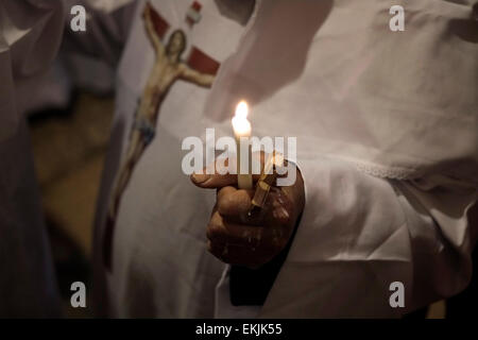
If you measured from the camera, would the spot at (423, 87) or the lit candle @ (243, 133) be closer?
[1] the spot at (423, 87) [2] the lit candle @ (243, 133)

2

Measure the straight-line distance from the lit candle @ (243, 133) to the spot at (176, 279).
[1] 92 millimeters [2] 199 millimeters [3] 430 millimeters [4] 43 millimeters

3

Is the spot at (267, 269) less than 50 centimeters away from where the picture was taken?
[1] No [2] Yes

1

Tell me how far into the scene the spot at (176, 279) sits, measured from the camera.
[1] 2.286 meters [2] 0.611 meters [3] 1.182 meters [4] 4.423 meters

3

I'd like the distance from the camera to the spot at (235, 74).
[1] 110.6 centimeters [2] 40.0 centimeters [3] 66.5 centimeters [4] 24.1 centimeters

1

